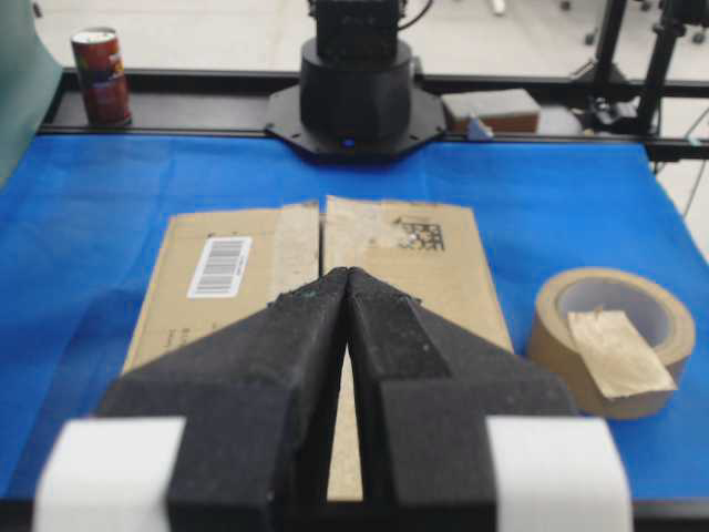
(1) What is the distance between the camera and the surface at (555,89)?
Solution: approx. 78.0 cm
